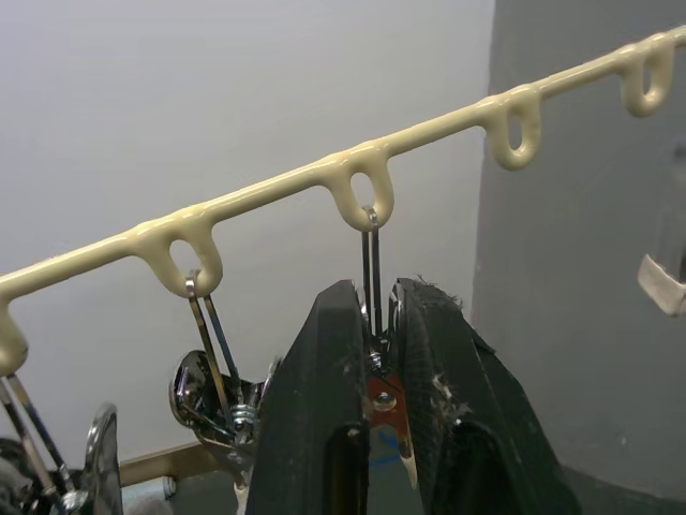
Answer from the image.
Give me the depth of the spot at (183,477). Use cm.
94.6 centimeters
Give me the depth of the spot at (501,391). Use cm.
6.6 centimeters
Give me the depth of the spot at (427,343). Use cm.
7.3 centimeters
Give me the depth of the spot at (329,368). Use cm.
6.8 centimeters
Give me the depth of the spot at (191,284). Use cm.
11.0 centimeters
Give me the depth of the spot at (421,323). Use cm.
7.9 centimeters
